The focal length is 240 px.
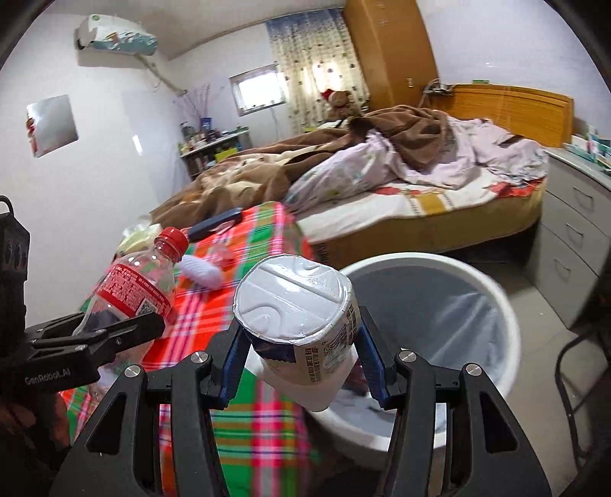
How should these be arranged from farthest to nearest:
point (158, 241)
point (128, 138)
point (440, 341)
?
point (128, 138)
point (440, 341)
point (158, 241)

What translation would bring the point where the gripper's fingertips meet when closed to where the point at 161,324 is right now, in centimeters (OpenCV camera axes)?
(-9.4, 1.1, 0.5)

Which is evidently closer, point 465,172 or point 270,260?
point 270,260

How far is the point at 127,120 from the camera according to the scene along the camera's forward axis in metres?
1.36

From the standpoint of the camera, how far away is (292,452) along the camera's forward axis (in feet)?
0.46

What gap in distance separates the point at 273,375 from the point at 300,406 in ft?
0.35

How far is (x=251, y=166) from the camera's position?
3.268 ft

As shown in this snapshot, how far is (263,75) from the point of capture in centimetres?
214.8

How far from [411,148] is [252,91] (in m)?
2.32

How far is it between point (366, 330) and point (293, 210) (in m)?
0.66

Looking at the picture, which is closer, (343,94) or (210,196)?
(210,196)

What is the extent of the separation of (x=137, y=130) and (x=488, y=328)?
2403mm

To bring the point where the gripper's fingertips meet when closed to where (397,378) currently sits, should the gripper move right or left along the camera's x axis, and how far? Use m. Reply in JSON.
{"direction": "right", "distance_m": 0.032}

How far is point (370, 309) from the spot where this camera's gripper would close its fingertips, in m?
0.20

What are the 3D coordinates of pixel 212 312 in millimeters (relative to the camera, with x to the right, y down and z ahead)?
(-120, 81, 303)

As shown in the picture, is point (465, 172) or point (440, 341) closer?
point (440, 341)

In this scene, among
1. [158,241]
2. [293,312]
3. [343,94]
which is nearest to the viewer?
[293,312]

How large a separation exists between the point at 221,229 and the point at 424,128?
0.92 m

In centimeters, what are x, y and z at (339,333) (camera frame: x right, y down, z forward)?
(1.5, 3.0, 8.3)

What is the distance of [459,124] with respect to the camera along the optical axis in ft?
2.70

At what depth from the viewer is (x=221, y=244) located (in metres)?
0.47

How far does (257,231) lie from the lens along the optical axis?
18.58 inches

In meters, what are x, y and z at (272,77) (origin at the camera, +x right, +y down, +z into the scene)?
(-0.311, -2.049, 2.159)

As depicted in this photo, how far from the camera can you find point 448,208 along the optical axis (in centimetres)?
60.2

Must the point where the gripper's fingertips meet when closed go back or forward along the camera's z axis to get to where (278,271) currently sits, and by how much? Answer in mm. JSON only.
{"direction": "back", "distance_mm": 31}

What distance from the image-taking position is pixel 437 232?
631 mm

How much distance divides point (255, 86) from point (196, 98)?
0.73 meters
